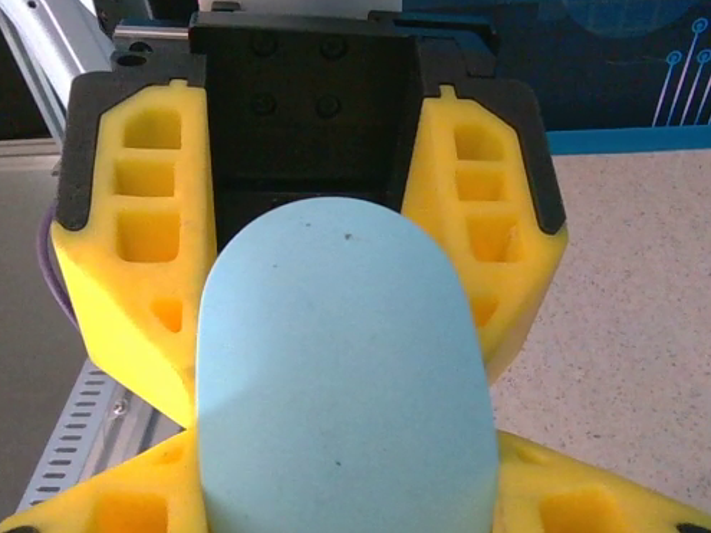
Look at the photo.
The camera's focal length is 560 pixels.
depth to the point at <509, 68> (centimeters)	72.7
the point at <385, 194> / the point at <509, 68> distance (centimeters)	64.5
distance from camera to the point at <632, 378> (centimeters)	47.5
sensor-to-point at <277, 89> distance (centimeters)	13.5
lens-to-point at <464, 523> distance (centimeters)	6.4
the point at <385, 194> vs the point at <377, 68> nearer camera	point at <377, 68>
